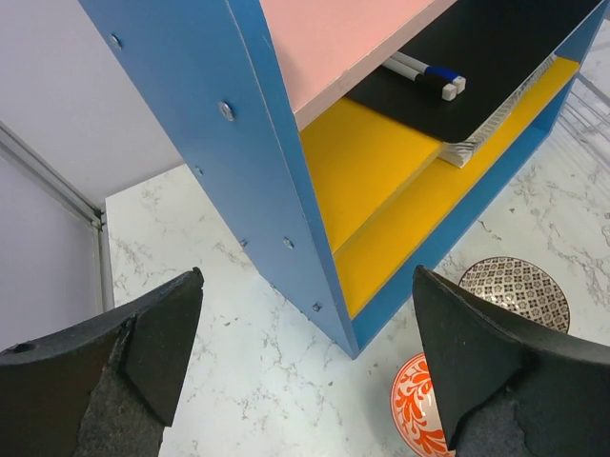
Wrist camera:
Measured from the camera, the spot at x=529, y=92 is 0.501 m away.
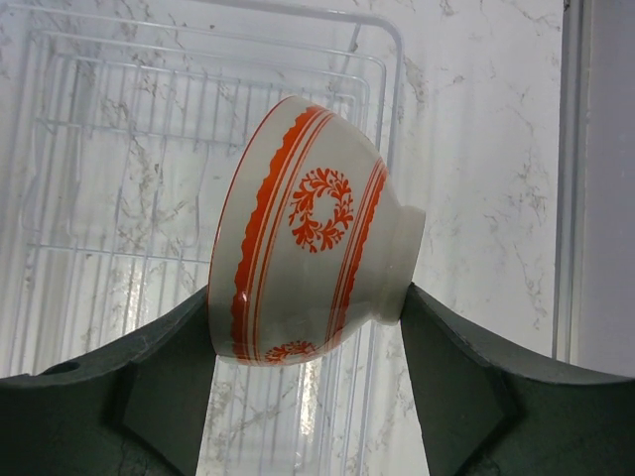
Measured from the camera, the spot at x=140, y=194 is 0.365 m away.
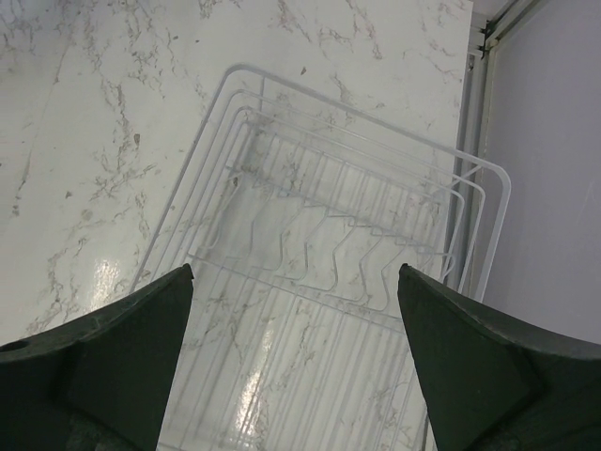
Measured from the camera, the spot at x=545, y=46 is 0.458 m away.
